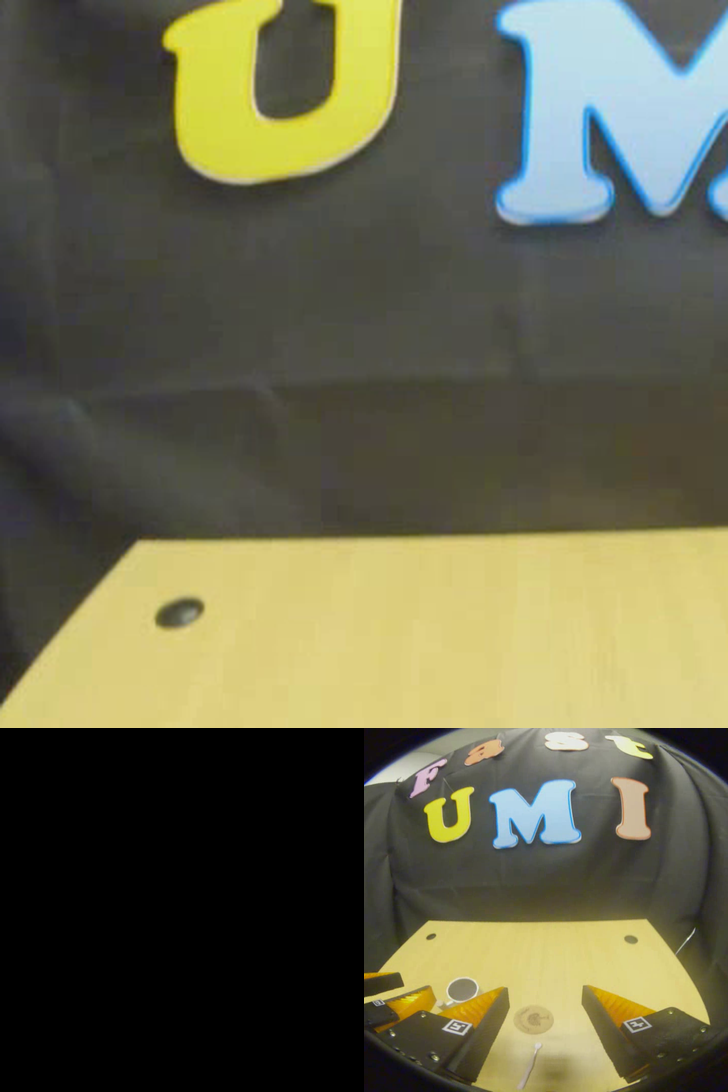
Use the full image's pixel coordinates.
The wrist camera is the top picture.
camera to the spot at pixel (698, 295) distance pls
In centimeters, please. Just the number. 53.6
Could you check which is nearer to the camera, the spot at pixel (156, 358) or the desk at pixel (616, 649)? desk at pixel (616, 649)
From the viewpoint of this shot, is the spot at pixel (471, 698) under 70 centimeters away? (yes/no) Yes
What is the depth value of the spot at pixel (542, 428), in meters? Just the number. 0.614
